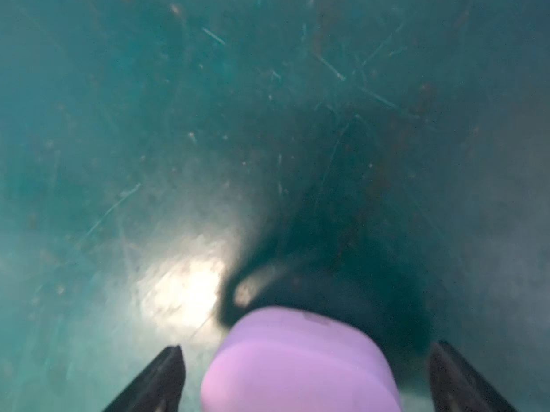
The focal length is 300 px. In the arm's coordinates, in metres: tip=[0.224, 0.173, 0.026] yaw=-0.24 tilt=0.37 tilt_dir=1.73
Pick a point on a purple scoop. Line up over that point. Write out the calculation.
Purple scoop: at (299, 391)
Spot straight below the gripper: (294, 358)
Gap right in the image ≈ 0.004 m
Gap up in the image ≈ 0.002 m
Image right, in the arm's axes = (cos(yaw), sin(yaw)) = (cos(-0.24), sin(-0.24)) = (0.971, -0.238)
Image up, in the arm's axes = (-sin(yaw), cos(yaw)) = (0.238, 0.971)
Move = gap right · image right + gap up · image up = 0.004 · (0.971, -0.238) + 0.002 · (0.238, 0.971) = (0.004, 0.001) m
Goal = tip + move = (0.224, 0.173) + (0.004, 0.001) = (0.228, 0.174) m
Length of the move = √(0.004² + 0.001²) = 0.004 m
Lined up before moving (within 0.02 m)? 0.004 < 0.02, so yes
